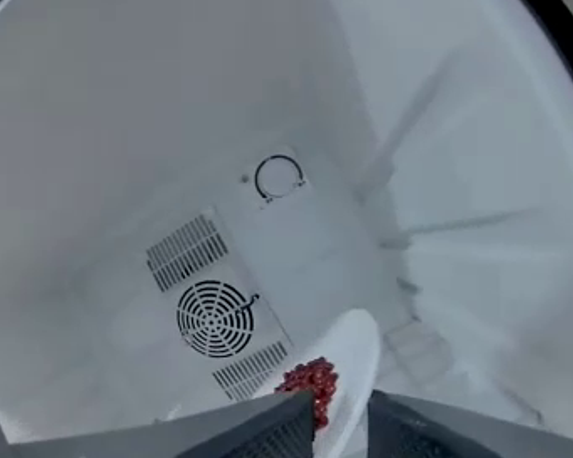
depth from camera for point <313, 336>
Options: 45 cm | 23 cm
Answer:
23 cm
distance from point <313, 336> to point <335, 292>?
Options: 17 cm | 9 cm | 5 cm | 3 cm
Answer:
5 cm
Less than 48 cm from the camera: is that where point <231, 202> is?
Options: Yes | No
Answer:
Yes
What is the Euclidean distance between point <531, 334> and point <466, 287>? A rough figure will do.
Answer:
4 cm
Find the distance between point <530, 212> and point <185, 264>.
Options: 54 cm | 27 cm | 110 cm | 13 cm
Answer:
27 cm
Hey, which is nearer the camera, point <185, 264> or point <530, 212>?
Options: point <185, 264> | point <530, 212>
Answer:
point <530, 212>
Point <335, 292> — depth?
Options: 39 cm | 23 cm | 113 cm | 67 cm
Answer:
23 cm
